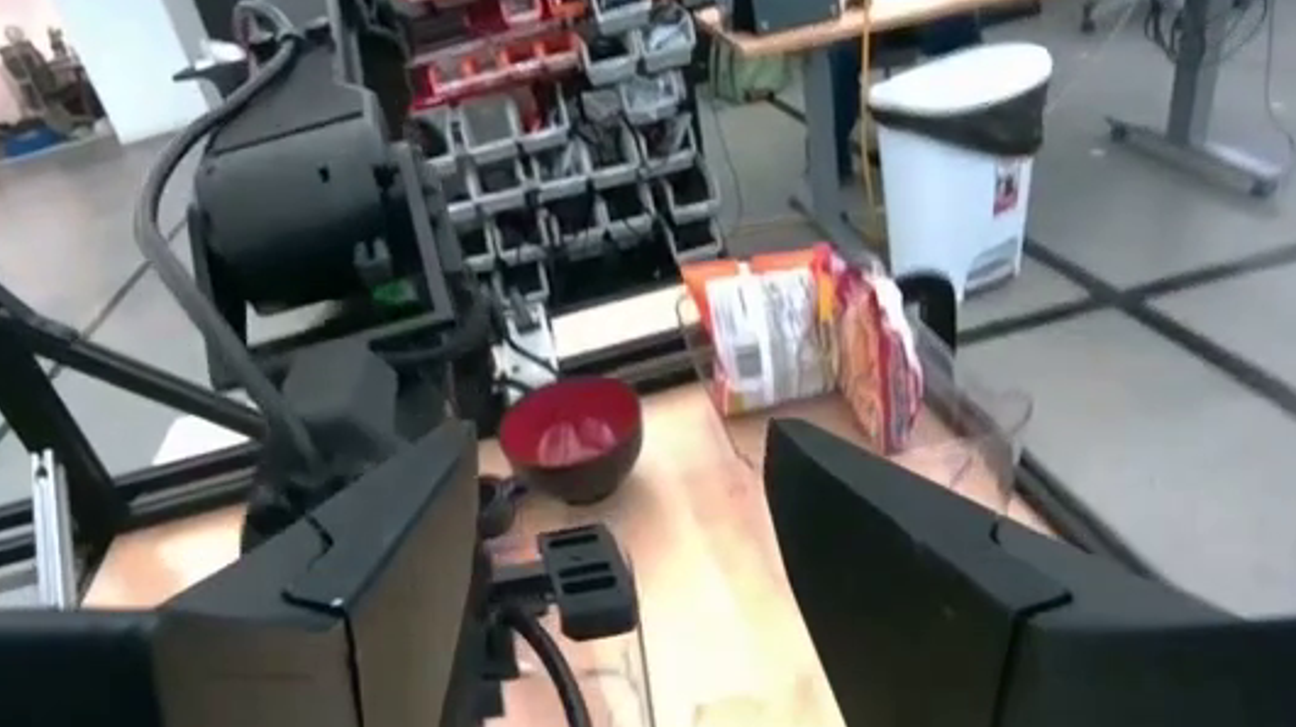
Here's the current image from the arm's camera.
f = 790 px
(1) In this image, is the red bowl narrower than 0.2 m?
Solution: yes
(2) How far into the scene is the snack bag seen at [877, 359], counting from the camera?
Solution: 0.549 m
(3) Using depth, how far is the red bowl seen at [579, 398] from the snack bag seen at [877, 359]?
Solution: 0.231 m
(4) So how far away from us is the red bowl in this picture?
Solution: 0.651 m
